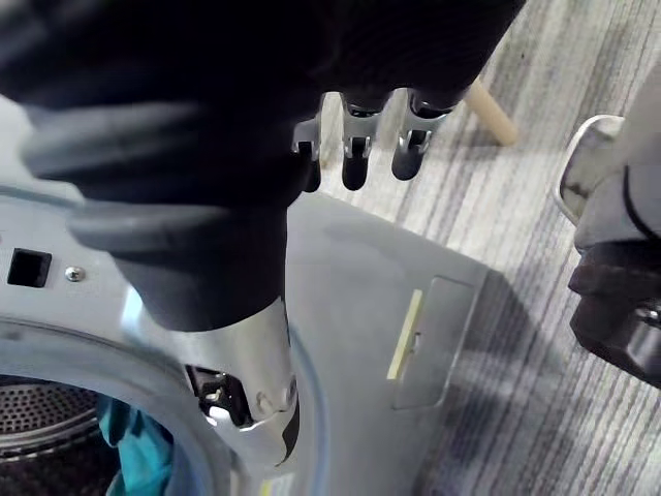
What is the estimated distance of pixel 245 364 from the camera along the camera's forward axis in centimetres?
6.8

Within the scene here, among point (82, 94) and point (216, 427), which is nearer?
point (82, 94)

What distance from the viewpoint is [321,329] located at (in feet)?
0.838

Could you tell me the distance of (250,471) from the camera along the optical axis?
0.250 metres

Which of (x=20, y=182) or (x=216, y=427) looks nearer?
(x=216, y=427)

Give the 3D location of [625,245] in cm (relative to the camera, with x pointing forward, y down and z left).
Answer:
(8.6, -0.4, -8.5)

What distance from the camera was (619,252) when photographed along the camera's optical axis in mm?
85

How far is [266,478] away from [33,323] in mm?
205

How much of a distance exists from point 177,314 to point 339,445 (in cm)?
28.2

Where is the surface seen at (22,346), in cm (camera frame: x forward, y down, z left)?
(16.6, 4.7, 16.2)

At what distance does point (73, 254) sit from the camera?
0.556 ft

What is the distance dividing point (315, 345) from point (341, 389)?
2.20 inches

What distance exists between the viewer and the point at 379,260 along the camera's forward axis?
289 mm

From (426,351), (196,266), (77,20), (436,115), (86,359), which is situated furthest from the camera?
(426,351)

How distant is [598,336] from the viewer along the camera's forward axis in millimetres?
87

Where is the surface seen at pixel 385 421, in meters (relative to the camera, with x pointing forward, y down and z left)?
(0.330, 0.172, -0.068)

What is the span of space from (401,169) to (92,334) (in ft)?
0.675

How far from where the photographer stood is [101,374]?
0.188 m

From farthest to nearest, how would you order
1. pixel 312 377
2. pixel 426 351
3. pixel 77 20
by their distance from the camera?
1. pixel 426 351
2. pixel 312 377
3. pixel 77 20

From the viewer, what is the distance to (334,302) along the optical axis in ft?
0.857

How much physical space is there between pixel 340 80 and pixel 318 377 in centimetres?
24.0

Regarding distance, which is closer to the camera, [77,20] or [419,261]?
[77,20]

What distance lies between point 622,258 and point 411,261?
23.5 cm
